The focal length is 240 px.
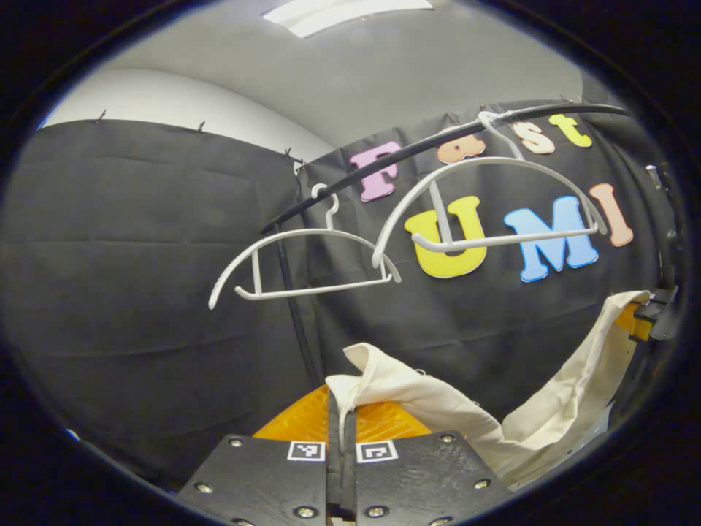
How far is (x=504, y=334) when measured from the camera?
2.155ft

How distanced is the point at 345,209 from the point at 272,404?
1.106m

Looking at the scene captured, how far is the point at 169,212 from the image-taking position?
678 mm

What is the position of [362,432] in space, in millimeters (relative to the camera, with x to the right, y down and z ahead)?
(7, 84, 77)

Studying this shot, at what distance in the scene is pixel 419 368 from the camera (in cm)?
75.5

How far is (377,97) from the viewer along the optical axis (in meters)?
1.919

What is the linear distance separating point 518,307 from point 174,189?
1409mm

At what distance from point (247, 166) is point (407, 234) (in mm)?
942

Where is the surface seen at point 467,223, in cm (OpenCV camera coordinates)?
(47.9, -18.4, 85.6)

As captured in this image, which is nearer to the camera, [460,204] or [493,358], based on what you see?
[493,358]

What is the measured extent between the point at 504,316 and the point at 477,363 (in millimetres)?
209

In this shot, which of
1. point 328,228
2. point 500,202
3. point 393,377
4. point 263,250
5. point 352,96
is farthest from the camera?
point 352,96

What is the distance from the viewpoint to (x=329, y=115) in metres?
2.196

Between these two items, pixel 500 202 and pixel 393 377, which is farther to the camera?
pixel 500 202

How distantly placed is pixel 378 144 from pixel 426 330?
1.110 m

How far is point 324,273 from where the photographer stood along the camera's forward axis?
3.431 feet

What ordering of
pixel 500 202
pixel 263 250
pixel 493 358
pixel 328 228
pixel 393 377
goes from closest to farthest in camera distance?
pixel 393 377
pixel 328 228
pixel 493 358
pixel 500 202
pixel 263 250

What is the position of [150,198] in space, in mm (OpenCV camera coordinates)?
(-757, -288, 615)

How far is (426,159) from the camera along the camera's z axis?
1.010 m

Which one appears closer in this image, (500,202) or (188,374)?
(188,374)

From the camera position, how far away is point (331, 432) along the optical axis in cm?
7.5

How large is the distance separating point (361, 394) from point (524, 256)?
875 millimetres

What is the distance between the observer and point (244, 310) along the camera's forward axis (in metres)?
0.803
